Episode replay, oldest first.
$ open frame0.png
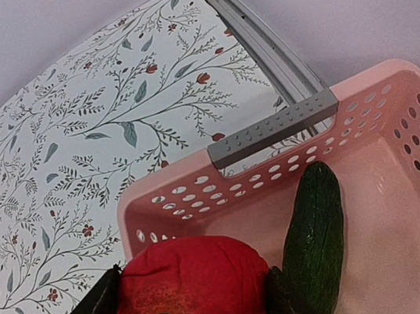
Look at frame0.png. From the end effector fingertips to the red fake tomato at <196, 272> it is 2 cm.
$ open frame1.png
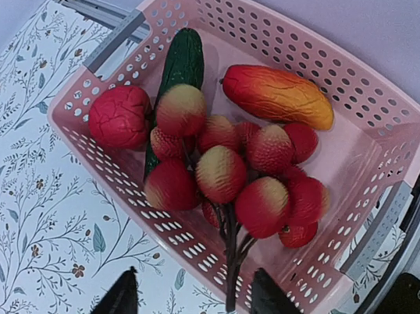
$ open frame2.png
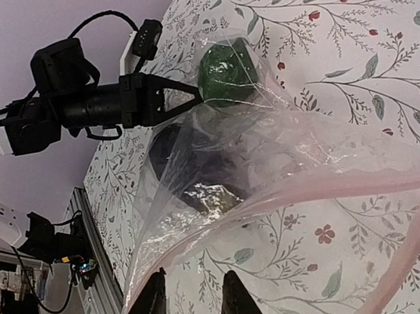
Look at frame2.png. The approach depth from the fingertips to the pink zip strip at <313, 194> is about 11 cm.
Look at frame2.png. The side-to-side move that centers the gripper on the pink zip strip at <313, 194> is 10 cm to the right.
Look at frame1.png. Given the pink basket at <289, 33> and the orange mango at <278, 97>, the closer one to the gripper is the orange mango.
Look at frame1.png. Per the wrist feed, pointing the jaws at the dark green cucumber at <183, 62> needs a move up.
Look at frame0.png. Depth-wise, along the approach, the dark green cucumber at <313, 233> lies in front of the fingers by 5 cm.
